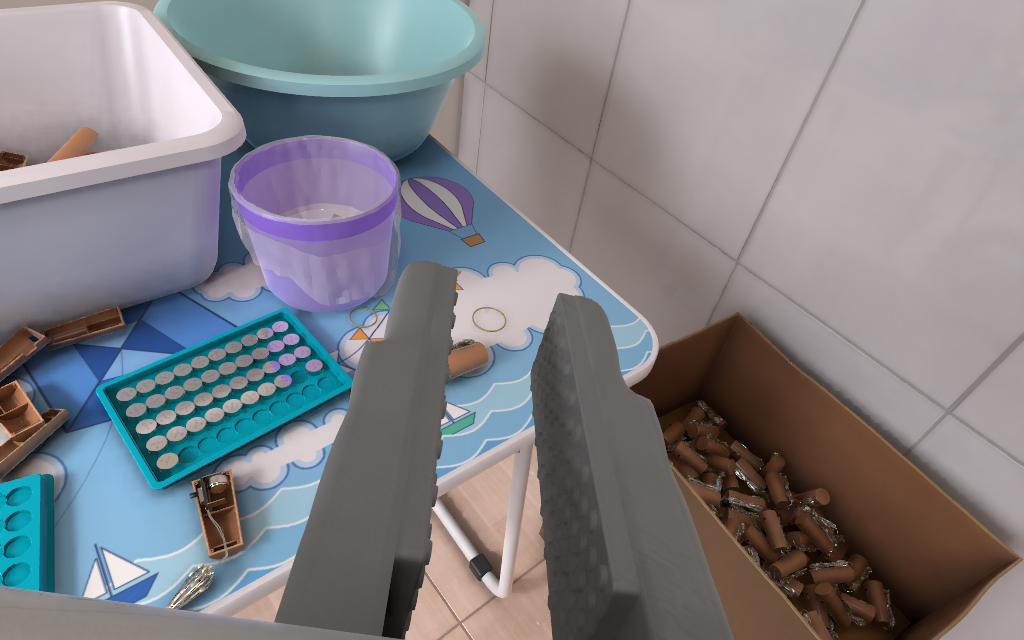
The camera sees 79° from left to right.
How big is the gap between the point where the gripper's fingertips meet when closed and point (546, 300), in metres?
0.39

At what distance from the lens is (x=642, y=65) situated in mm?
874

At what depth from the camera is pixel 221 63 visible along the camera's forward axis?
0.51m

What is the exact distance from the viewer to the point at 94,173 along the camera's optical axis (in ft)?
1.18

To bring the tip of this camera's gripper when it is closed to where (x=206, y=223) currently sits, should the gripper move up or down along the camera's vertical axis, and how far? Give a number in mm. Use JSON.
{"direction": "up", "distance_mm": 63}

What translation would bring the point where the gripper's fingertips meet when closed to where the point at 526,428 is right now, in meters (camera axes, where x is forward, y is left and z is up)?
(0.286, -0.014, -0.082)

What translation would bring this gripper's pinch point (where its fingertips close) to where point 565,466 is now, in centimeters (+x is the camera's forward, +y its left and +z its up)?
(-4.8, -1.2, -3.0)

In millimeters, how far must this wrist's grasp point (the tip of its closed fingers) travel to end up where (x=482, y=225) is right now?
460

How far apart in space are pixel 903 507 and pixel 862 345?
0.20 metres

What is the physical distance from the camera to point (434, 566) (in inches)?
37.90

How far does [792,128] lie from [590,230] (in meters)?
0.41

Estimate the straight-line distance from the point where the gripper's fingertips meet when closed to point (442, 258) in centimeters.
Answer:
41.5

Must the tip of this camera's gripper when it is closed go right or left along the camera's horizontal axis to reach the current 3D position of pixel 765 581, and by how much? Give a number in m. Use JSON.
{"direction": "right", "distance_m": 0.245}

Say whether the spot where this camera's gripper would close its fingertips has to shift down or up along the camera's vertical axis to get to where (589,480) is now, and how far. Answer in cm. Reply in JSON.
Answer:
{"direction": "down", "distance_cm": 2.9}

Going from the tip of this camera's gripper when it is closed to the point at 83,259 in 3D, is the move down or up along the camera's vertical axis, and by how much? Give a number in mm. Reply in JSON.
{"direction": "up", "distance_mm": 33}

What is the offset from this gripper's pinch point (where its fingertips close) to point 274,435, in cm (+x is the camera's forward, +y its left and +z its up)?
(25.7, 15.0, -8.2)

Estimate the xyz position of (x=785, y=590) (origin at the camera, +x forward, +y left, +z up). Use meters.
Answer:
(0.758, -0.333, -0.329)

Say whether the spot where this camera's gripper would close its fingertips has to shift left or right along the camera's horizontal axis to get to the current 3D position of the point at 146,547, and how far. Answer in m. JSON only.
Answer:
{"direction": "left", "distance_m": 0.197}

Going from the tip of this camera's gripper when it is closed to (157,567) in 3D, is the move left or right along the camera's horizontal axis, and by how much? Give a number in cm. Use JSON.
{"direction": "left", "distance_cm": 18.7}

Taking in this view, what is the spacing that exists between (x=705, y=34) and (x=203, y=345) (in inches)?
27.00
